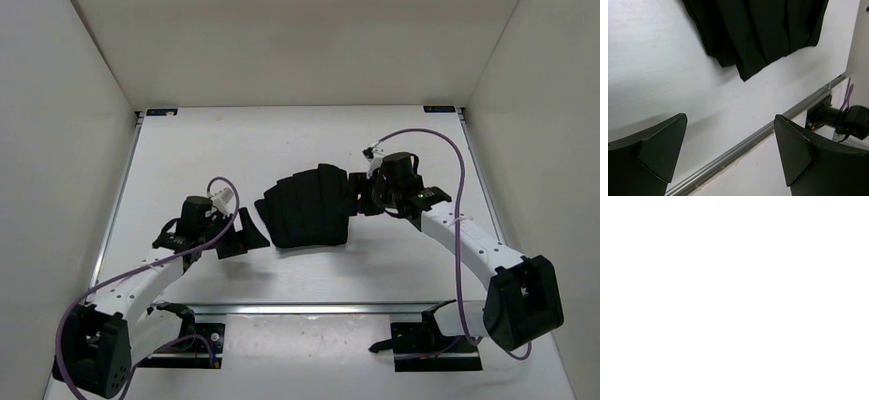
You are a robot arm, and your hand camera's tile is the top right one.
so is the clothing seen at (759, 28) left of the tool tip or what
No
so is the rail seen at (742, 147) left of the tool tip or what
No
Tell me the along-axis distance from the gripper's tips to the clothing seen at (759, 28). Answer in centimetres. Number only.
14.3
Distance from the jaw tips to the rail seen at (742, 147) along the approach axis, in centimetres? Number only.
4.2
